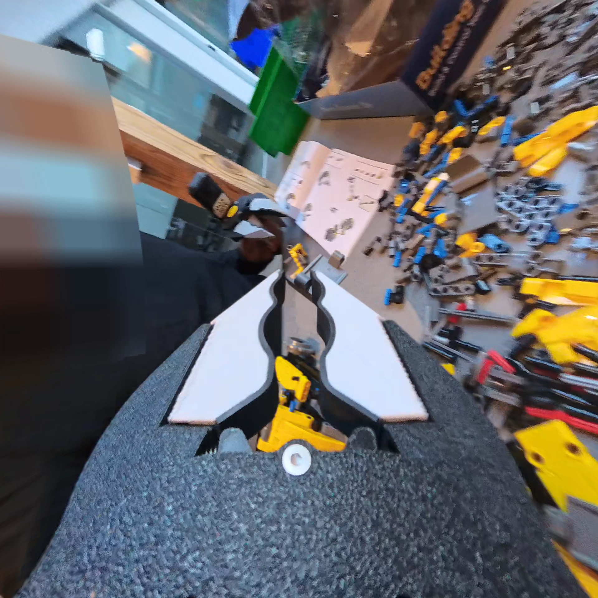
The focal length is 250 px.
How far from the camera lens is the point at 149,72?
3.544m

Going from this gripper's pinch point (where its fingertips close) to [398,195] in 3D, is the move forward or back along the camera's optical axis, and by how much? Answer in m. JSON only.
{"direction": "forward", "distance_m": 0.110}

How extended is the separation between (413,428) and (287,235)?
0.459 metres

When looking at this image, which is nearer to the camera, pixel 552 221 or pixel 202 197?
pixel 552 221

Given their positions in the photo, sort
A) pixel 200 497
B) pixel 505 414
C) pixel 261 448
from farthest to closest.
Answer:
1. pixel 261 448
2. pixel 505 414
3. pixel 200 497

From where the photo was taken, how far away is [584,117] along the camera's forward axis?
0.144 meters

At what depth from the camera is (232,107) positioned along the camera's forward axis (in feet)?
13.803

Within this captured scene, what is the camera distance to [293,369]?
0.283 metres

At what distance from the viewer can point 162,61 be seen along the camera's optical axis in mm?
3549

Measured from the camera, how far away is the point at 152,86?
3636 mm

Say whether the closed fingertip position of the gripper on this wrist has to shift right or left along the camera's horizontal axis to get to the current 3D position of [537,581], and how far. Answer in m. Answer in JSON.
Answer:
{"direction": "right", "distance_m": 0.036}

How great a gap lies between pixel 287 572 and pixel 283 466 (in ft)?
0.048

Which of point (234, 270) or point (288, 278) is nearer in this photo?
point (288, 278)

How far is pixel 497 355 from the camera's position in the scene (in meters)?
0.154

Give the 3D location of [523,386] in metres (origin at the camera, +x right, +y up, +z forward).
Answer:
(0.125, -0.049, 0.140)

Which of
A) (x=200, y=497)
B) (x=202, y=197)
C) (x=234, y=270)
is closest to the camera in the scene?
(x=200, y=497)

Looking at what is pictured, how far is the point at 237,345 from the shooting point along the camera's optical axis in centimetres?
8.5

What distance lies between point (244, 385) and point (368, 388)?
1.39 inches

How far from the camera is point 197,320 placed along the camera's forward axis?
0.388 m

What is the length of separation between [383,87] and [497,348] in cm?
26.2

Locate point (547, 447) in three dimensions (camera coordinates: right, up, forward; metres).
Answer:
(0.125, -0.075, 0.126)

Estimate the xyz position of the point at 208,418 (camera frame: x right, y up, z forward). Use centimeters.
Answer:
(-2.3, -3.0, 6.3)

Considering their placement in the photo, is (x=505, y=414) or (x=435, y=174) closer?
(x=505, y=414)

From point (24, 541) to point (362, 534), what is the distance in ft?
1.298

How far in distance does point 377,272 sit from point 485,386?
0.468ft

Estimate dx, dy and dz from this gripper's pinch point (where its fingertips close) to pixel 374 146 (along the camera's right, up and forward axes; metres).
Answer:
(0.098, 0.183, 0.171)

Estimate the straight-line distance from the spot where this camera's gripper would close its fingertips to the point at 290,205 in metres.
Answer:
0.341
